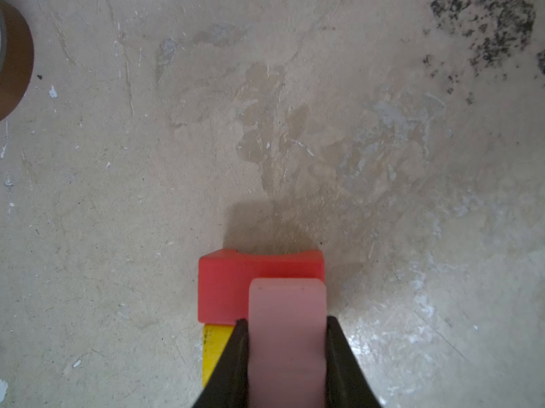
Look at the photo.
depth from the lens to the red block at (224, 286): 0.11 metres
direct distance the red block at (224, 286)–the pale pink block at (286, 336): 0.04 metres
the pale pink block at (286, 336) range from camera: 0.08 metres
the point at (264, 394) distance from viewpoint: 0.08 metres
